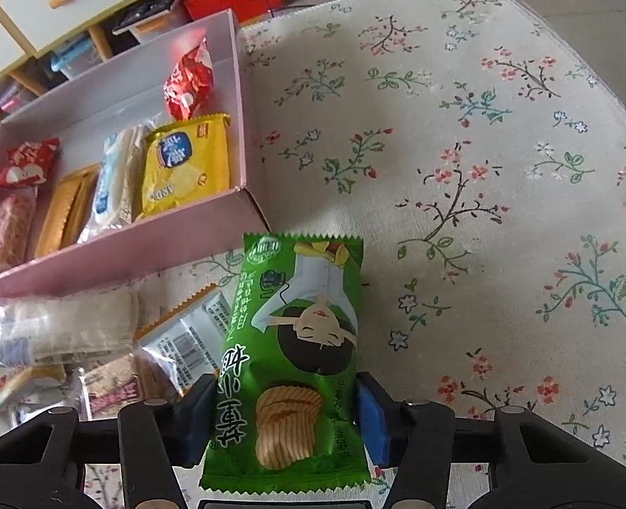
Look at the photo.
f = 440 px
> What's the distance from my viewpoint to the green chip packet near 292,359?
0.131 m
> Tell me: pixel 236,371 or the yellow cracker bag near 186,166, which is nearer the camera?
pixel 236,371
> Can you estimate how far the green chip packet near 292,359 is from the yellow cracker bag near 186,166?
0.161 m
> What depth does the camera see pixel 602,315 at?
0.167 m
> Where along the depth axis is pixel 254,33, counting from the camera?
0.350 m
